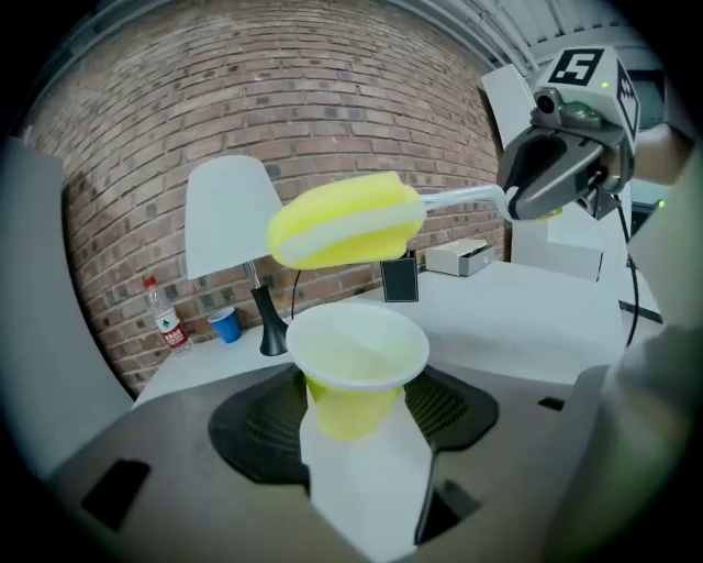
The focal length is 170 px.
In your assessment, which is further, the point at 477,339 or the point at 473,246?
the point at 473,246

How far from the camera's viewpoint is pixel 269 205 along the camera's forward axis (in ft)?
0.780

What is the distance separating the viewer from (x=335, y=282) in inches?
19.79

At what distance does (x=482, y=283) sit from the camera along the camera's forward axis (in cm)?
41.2

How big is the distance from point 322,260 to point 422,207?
5.9 centimetres

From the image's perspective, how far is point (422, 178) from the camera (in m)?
0.544

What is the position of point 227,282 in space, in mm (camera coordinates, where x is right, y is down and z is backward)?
(-331, 10, -384)

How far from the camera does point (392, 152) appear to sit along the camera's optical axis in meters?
0.478

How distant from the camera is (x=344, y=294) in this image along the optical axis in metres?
0.521

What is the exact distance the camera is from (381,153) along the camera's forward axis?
18.33 inches

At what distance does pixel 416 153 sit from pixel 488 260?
0.478 m

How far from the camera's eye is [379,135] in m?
0.448

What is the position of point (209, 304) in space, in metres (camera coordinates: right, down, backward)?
(-0.392, 0.071, -0.372)

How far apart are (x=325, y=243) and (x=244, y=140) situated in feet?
1.644

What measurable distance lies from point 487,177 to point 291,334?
3.912ft

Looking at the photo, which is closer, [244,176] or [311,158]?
[244,176]

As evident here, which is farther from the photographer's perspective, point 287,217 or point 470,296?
point 470,296

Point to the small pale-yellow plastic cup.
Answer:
(358, 359)
